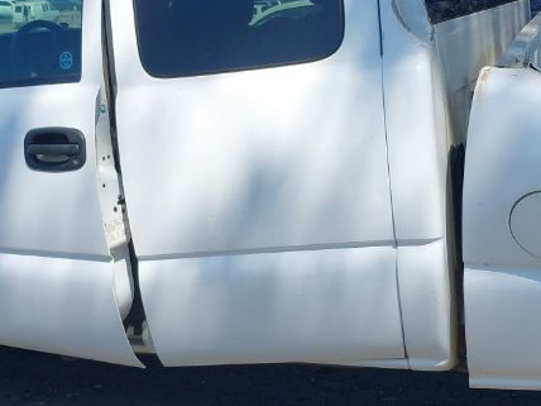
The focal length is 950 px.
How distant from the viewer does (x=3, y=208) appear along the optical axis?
3.22m

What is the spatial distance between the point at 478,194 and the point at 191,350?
3.58 ft

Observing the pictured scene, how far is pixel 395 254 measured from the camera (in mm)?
2843

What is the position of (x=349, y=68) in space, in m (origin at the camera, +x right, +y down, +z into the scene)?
(0.24, -0.40, 2.84)

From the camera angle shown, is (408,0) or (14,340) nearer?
(408,0)

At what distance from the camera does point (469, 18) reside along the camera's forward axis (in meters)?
3.50

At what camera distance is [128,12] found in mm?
3079

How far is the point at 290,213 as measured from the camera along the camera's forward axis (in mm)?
2896

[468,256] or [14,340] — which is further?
[14,340]

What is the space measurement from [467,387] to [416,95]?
1.85 meters

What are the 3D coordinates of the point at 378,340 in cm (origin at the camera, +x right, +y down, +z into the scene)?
(34, 43, 295)

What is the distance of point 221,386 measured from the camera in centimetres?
435

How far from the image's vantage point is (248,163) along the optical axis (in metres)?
2.90

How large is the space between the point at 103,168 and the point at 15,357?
2.19 metres

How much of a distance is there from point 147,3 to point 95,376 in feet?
7.00

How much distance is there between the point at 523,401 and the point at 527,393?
0.06 m

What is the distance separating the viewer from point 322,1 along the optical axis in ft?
9.60

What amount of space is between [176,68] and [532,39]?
54.1 inches

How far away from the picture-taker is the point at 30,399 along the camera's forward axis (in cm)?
440

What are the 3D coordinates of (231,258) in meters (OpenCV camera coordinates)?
(-0.12, 0.18, 3.00)
